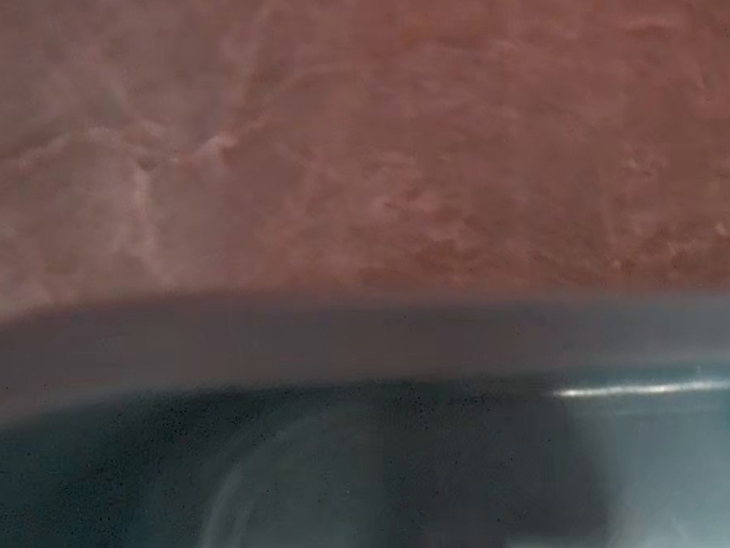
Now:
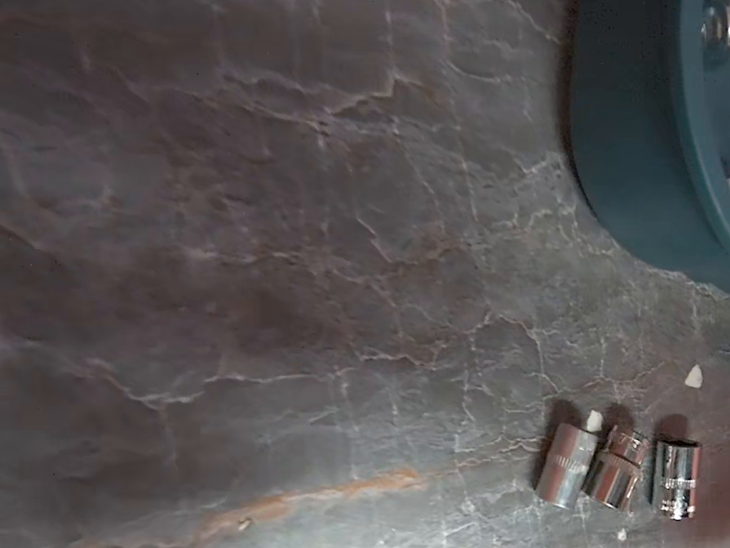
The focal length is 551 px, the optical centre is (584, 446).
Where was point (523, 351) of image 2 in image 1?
out of view
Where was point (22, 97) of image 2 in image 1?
out of view
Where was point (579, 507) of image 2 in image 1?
out of view
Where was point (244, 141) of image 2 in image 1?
out of view
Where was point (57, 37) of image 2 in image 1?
out of view
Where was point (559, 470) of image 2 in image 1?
out of view
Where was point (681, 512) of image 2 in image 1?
out of view
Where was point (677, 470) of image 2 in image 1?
out of view
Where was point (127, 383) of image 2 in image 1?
out of view
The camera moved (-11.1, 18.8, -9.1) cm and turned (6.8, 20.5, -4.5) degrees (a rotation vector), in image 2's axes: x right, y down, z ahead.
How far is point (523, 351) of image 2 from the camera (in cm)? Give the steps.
Same point in image 1: out of view, so can't triangulate
Depth ≈ 17.1 cm
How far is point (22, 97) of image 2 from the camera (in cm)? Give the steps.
Same point in image 1: out of view, so can't triangulate
Depth ≈ 10.4 cm
